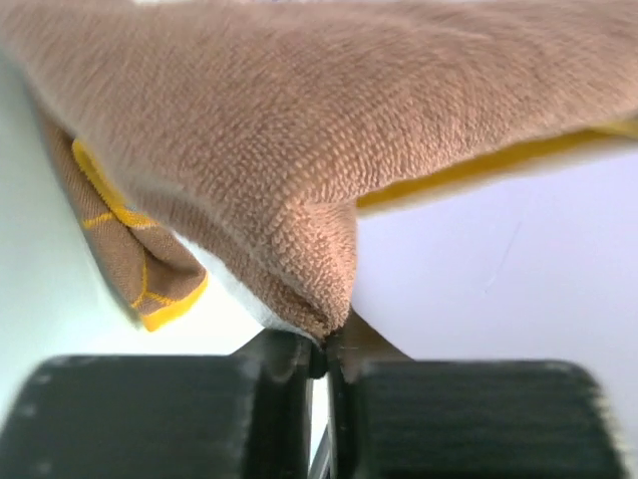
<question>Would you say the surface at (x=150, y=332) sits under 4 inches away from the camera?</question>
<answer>no</answer>
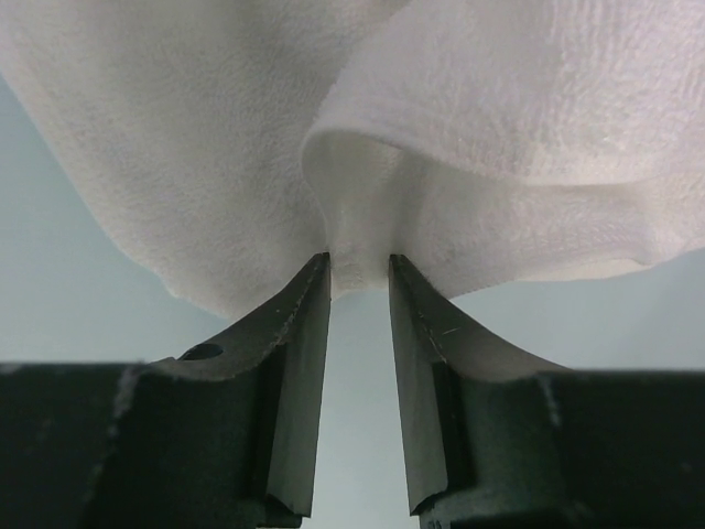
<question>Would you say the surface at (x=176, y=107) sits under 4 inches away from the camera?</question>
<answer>no</answer>
